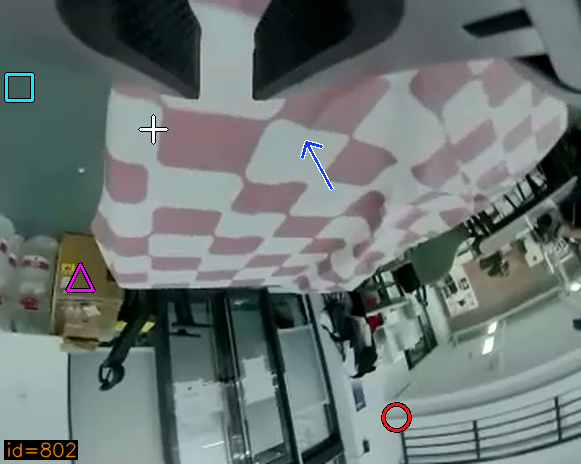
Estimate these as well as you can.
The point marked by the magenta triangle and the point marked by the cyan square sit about 1203 millimetres from each other.
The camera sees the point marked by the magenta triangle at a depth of 1204 millimetres.
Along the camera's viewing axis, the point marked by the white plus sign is 158 millimetres out.
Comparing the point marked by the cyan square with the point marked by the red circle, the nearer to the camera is the point marked by the cyan square.
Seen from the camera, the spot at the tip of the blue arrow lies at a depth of 229 millimetres.
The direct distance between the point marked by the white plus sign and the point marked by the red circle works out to 4840 millimetres.
